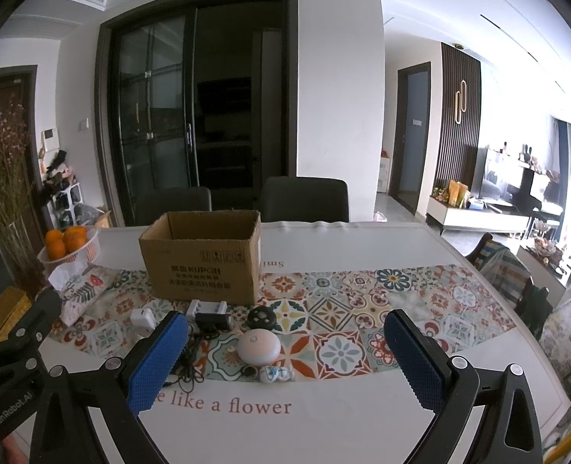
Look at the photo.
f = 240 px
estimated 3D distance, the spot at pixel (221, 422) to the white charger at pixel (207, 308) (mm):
240
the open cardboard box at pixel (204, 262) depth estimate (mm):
414
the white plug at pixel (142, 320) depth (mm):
363
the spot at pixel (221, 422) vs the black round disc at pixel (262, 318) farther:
black round disc at pixel (262, 318)
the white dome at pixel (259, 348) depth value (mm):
338
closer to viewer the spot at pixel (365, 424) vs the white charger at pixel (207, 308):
spot at pixel (365, 424)
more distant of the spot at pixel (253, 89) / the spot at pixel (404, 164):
spot at pixel (404, 164)
